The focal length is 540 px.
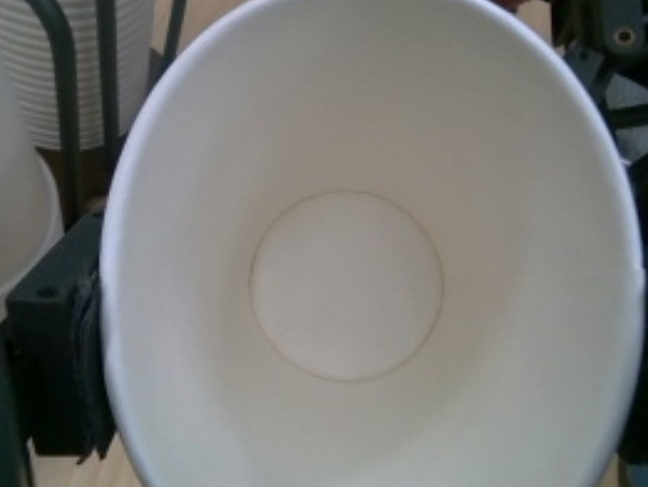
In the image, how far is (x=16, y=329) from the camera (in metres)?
0.064

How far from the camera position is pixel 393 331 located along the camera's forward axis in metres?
0.121

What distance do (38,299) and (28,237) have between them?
0.111 metres

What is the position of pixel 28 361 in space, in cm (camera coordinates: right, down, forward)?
(-3.7, 1.5, 6.5)

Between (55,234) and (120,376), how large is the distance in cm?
12.5

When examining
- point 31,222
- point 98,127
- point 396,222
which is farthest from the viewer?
point 98,127

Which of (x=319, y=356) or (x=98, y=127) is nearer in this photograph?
(x=319, y=356)

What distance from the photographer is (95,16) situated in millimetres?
184

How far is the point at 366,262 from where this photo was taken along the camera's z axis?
12.3cm

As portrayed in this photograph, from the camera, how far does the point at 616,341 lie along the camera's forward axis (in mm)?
76

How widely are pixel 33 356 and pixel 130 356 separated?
0.041 feet

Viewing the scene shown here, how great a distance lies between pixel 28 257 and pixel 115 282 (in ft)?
0.366

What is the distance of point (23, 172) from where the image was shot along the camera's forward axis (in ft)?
0.483

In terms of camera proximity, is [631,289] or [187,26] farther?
[187,26]

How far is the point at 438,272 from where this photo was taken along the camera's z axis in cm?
11.6

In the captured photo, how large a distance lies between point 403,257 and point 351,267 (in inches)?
0.48

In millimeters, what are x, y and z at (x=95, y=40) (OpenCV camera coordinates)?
(-86, -76, 194)

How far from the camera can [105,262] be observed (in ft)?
0.231

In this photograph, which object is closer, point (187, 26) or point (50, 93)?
point (50, 93)

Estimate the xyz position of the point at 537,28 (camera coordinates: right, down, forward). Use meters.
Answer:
(0.172, -0.174, 0.444)

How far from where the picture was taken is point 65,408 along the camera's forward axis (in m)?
0.068

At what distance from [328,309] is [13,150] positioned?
9.5 centimetres

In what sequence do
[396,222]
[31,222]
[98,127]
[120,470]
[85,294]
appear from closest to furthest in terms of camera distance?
1. [85,294]
2. [396,222]
3. [31,222]
4. [120,470]
5. [98,127]
